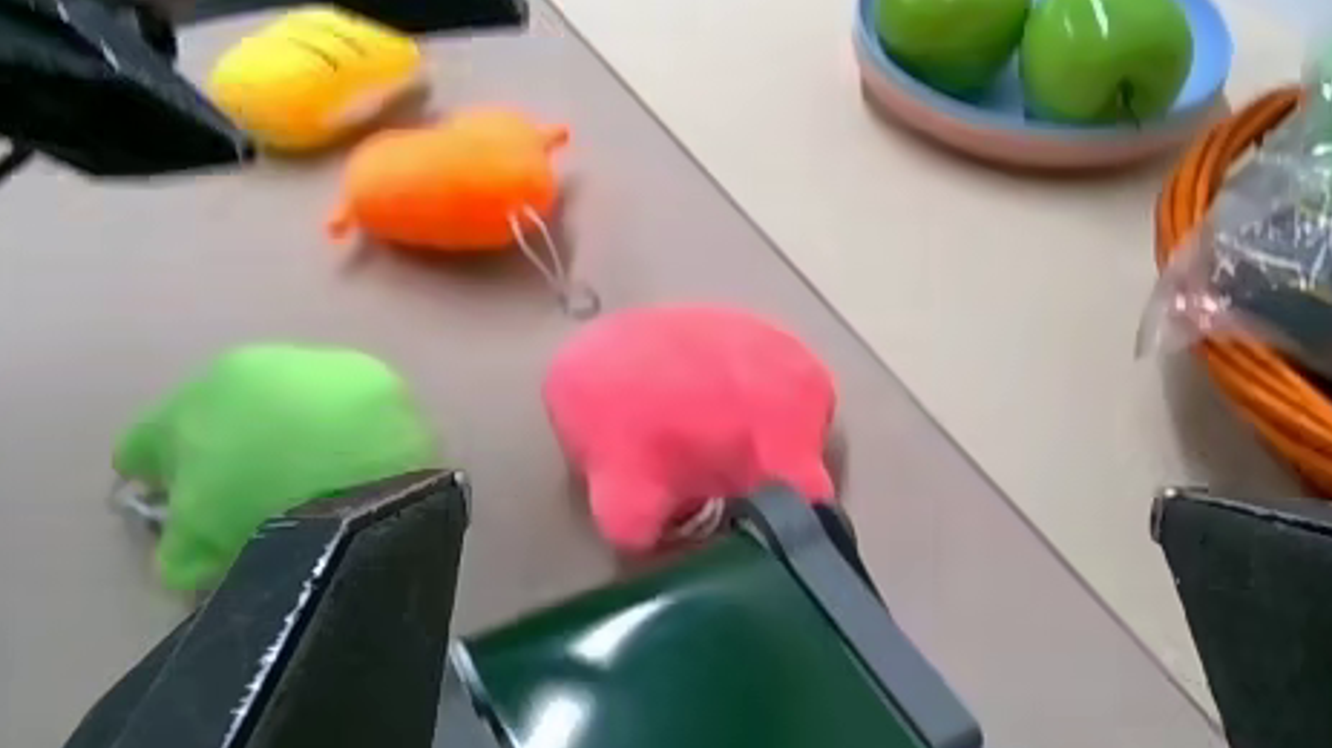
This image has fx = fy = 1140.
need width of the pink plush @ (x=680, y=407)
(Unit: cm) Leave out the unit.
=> 8.9
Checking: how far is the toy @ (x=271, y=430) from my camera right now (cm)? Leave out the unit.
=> 33.0
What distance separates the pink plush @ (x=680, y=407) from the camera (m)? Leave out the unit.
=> 0.344
